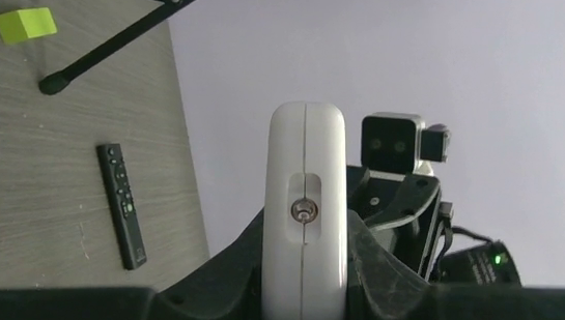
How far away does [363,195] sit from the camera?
0.295 m

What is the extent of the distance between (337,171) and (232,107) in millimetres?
798

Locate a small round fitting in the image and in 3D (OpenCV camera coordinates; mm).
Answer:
(301, 210), at (4, 10, 90)

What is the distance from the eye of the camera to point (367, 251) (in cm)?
10.1

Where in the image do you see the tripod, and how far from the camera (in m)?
(121, 34), 0.446 m

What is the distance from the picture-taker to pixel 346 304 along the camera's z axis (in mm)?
88

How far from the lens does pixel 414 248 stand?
25.5 cm

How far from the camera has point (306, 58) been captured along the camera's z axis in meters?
0.864

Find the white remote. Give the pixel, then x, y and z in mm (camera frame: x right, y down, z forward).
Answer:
[304,150], at (5, -2, 96)

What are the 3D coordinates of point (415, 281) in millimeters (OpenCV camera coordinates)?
(26, 23, 85)

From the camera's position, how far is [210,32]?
35.12 inches

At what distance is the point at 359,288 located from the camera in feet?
0.267

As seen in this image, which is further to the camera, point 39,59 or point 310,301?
point 39,59

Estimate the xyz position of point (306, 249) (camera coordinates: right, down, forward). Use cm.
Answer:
(0.5, 1.7, 8.7)

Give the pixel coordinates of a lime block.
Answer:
(26, 24)

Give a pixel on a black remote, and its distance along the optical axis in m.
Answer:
(121, 205), 0.539 m

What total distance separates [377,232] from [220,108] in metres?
0.690

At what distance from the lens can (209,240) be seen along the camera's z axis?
0.868 meters

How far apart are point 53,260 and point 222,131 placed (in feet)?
1.606

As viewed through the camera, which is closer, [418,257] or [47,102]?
[418,257]

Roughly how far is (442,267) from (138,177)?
0.436 m

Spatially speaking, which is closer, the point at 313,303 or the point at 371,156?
the point at 313,303
